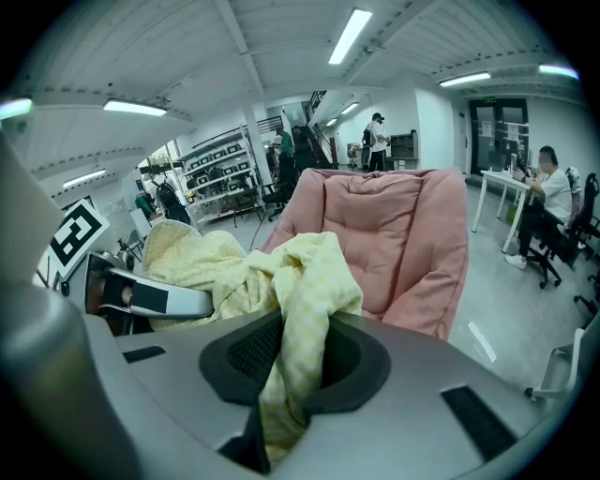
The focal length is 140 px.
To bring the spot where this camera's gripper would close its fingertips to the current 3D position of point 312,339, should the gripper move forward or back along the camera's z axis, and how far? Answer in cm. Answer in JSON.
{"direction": "back", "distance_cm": 2.7}

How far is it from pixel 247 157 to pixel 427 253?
3.50 metres

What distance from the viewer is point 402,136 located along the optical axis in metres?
2.44

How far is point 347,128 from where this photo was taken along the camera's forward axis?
391.5cm

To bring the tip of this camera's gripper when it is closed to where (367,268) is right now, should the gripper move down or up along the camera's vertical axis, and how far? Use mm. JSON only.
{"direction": "down", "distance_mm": 54}

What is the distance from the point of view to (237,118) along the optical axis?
2.93m

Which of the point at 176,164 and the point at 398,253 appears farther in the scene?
the point at 176,164

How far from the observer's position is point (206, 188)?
3135 millimetres

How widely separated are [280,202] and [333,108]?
393.0 cm

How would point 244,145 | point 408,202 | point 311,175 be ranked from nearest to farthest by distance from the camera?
point 408,202 < point 311,175 < point 244,145

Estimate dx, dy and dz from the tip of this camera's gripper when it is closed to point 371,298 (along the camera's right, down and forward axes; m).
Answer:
(0.256, 0.148, 0.322)

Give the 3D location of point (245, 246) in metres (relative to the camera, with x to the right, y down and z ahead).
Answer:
(-0.745, 0.100, 1.944)

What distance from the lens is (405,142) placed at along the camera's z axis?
2432 mm

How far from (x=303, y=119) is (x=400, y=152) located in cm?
324.1

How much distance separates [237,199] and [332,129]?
4.51 metres

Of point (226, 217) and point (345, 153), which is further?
point (345, 153)

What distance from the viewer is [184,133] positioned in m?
2.70

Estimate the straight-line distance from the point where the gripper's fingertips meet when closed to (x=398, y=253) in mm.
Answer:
441

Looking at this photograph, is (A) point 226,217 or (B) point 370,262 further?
(A) point 226,217

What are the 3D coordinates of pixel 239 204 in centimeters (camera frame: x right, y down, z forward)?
(-132.0, -77.6, 304.9)

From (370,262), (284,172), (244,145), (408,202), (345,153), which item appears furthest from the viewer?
(345,153)

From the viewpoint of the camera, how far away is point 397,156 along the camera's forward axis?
2811mm

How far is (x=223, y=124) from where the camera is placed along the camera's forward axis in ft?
9.73

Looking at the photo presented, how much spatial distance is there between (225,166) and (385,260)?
364.6 cm

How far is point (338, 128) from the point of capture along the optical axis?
4251 mm

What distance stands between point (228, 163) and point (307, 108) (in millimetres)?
3453

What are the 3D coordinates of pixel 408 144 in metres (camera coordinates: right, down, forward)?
(2.501, -2.136, 2.388)
